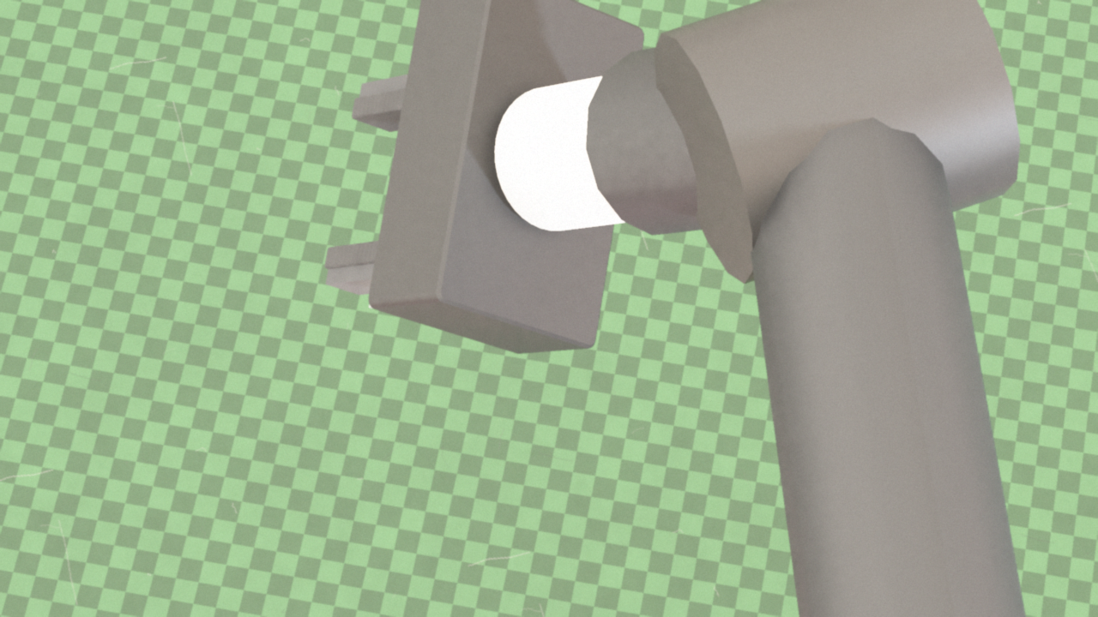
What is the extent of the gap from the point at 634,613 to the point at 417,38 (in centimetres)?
116.7

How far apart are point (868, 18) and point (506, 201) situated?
0.489ft

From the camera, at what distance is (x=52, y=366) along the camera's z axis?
6.847ft

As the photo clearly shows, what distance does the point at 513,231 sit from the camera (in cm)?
85.9

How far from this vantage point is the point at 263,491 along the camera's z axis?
80.59 inches

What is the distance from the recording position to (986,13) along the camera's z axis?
2.213m

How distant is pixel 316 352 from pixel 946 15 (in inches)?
54.03

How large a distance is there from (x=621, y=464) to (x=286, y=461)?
0.231 m

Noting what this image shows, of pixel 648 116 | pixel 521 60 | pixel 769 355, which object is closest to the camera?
pixel 769 355

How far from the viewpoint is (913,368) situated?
0.702 meters

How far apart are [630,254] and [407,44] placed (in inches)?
9.33

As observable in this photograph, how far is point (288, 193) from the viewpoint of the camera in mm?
2147

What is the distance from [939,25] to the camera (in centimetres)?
74.8

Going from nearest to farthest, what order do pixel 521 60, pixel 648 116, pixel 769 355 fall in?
pixel 769 355, pixel 648 116, pixel 521 60

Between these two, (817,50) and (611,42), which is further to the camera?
(611,42)

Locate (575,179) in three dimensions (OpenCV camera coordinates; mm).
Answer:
(7, -36, 828)

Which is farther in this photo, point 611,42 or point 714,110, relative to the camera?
point 611,42

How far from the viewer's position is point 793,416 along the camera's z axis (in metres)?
0.710

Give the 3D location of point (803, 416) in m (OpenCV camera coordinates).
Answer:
(0.060, 0.025, 0.707)

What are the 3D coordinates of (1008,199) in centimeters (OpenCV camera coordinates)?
(33.0, -7.8, 214.6)

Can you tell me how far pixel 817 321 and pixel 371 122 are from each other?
265 millimetres

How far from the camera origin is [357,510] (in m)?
2.041
